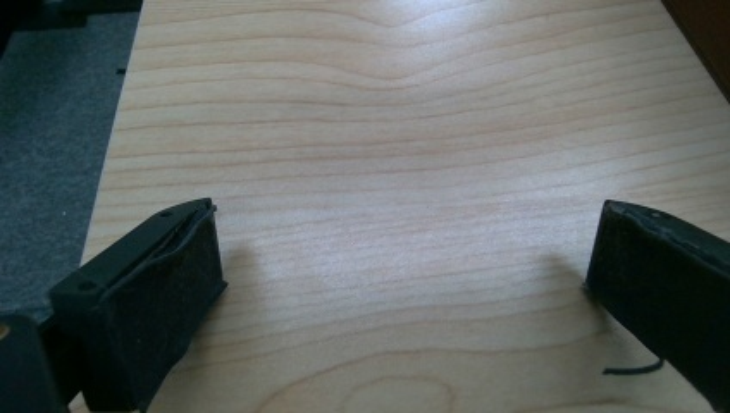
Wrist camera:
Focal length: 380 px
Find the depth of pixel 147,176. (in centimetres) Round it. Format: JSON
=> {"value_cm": 11}
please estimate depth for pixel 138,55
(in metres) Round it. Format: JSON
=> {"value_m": 0.13}
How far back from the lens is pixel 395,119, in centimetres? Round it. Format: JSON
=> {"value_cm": 12}
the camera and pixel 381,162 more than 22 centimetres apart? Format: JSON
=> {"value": false}
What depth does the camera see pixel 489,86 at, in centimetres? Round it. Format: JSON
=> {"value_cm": 12}
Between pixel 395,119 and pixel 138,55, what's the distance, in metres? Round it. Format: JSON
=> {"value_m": 0.09}
